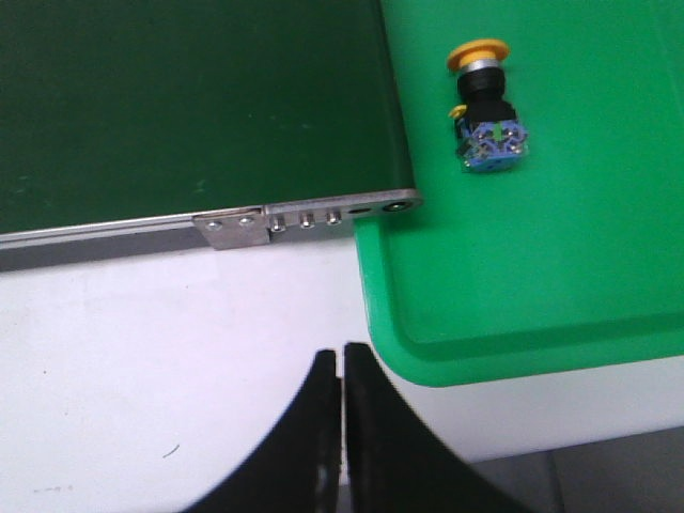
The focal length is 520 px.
Which object lies further away from the lens, the surface at (x=641, y=339) or the bright green tray at (x=534, y=235)?
bright green tray at (x=534, y=235)

What's the depth to the surface at (x=510, y=350), in inches? Just the number.
11.4

The surface at (x=42, y=45) vs the button at (x=486, y=102): is the first one nearer the camera? Yes or no?
Yes

Give me the depth of the surface at (x=398, y=440). (Unit: inches) Just the number.
3.0

